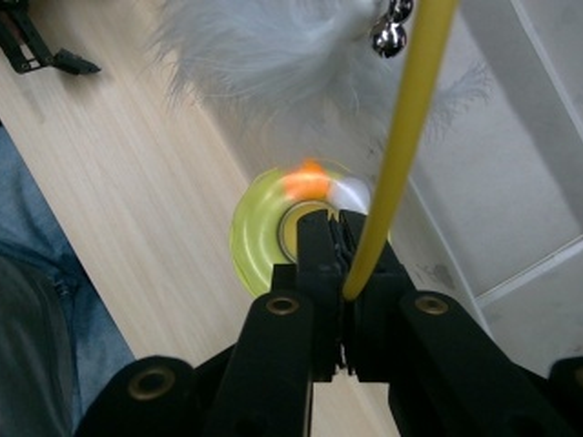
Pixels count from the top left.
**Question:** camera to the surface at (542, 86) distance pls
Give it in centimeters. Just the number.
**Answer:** 43.2

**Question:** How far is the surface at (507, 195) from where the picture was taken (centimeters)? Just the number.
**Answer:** 43.2

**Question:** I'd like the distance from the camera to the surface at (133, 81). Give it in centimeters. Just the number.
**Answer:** 42.5

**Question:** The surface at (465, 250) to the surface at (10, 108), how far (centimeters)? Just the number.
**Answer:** 51.2

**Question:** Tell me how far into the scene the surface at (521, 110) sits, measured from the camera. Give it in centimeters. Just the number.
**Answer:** 43.2

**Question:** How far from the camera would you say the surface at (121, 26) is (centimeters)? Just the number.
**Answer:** 42.5

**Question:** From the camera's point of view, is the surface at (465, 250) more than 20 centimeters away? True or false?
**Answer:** True.

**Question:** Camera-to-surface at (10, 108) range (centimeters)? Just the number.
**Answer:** 42.1

